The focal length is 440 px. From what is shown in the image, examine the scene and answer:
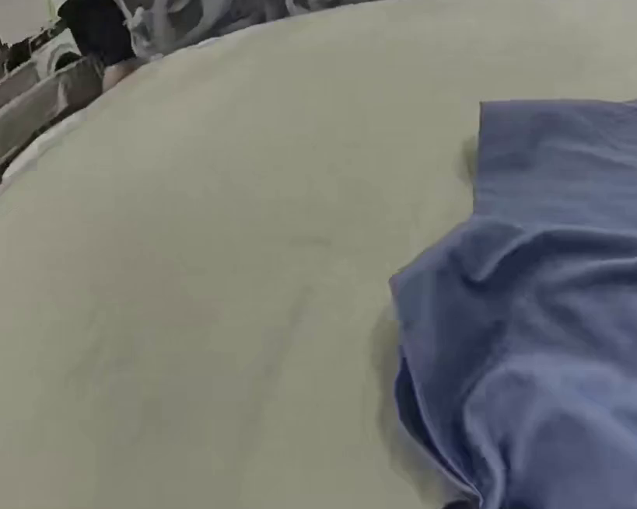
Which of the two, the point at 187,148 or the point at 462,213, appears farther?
the point at 187,148

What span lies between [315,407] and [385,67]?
1.180ft

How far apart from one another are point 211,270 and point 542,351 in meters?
0.164

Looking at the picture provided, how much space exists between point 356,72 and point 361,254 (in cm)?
28.7

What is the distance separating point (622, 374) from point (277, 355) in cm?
12.1

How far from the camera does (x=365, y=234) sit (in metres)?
0.207

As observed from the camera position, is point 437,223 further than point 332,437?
Yes

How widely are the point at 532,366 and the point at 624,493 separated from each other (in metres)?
0.046

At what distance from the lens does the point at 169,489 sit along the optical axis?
13.9 centimetres

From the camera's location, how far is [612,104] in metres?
0.209

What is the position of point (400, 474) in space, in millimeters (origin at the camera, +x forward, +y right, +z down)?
(115, 21, 63)

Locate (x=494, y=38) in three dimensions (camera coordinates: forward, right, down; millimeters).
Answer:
(428, 170, -244)

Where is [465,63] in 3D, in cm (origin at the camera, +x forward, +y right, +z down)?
(37.1, 12.0, -17.9)

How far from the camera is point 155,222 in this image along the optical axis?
0.967 feet

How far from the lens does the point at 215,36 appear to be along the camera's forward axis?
144.7 cm

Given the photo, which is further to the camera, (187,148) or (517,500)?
(187,148)

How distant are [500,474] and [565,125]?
0.187 meters

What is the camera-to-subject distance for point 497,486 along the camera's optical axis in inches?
3.67

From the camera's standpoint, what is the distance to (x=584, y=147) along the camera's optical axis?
0.193 m

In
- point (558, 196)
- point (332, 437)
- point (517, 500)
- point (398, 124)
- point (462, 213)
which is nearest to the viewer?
point (517, 500)

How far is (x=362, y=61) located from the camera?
450 millimetres

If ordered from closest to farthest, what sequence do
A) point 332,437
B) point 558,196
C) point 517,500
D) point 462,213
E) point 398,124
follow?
point 517,500 < point 332,437 < point 558,196 < point 462,213 < point 398,124

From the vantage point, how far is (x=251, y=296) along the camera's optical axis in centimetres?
19.9
